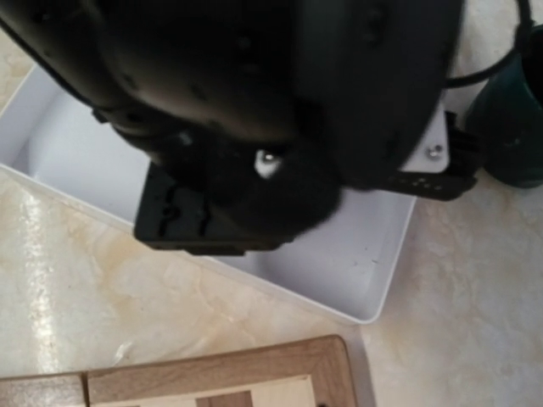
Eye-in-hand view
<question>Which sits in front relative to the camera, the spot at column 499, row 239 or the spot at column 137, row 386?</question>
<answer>the spot at column 137, row 386</answer>
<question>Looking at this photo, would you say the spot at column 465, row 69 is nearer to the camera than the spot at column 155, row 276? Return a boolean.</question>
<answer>false</answer>
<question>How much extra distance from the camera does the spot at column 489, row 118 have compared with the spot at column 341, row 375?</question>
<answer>1.6 in</answer>
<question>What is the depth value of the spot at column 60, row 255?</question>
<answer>10.4 in</answer>
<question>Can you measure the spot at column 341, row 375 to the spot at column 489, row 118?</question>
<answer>7.4 in</answer>
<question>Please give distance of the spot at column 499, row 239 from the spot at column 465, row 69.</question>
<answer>5.6 in</answer>
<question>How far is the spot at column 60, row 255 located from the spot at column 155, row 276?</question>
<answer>2.6 in</answer>
